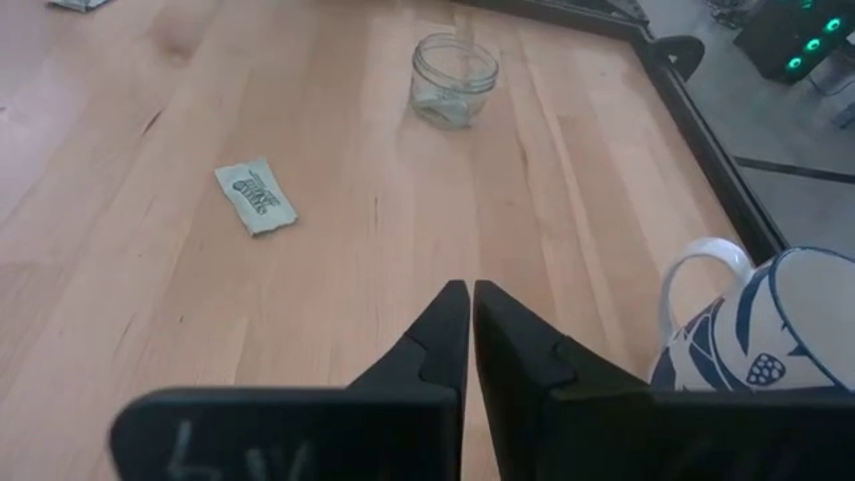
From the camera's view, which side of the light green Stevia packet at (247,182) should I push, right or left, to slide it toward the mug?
left
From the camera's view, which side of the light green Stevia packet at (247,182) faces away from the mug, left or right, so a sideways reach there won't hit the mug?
left
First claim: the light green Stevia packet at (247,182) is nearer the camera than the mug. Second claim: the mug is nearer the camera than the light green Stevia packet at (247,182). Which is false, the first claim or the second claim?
the first claim
